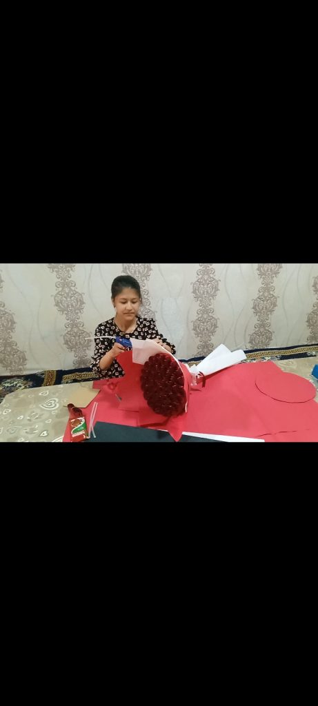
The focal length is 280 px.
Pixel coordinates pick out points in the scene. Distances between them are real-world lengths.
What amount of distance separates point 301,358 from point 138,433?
48.8 inches

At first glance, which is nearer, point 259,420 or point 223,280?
point 259,420

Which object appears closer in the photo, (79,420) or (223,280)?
(79,420)

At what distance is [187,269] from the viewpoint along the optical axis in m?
1.70

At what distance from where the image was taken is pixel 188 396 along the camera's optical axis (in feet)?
3.06

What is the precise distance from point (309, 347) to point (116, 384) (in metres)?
1.48

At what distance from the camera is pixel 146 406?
1018 mm

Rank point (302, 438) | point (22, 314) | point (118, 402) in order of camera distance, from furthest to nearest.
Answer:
point (22, 314) > point (118, 402) > point (302, 438)

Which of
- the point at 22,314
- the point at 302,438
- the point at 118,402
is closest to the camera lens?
the point at 302,438

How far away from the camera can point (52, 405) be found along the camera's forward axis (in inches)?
51.7

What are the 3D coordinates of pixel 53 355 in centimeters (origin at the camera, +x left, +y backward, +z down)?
(66, -178, 2)

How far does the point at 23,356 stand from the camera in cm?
174

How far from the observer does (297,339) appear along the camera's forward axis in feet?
6.85

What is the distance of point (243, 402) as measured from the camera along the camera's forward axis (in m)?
1.12

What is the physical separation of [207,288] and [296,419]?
101 cm

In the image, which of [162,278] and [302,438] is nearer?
[302,438]

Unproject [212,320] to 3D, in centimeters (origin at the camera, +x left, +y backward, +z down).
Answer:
(-36, -190, -21)

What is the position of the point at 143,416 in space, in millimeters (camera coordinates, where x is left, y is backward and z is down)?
(53, -988, 222)

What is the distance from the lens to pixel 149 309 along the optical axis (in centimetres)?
175

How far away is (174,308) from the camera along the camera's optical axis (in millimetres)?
1791

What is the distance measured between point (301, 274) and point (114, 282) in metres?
1.33

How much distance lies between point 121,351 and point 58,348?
0.84 meters

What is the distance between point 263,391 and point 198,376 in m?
0.32
